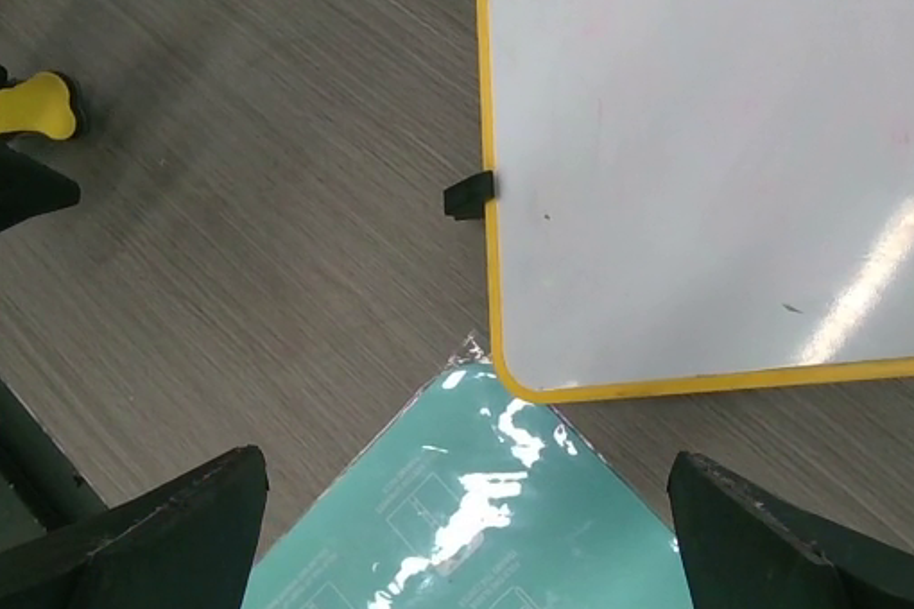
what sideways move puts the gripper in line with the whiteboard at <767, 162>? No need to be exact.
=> Right 10 centimetres.
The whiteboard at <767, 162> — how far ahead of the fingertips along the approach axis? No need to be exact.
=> 13 centimetres.
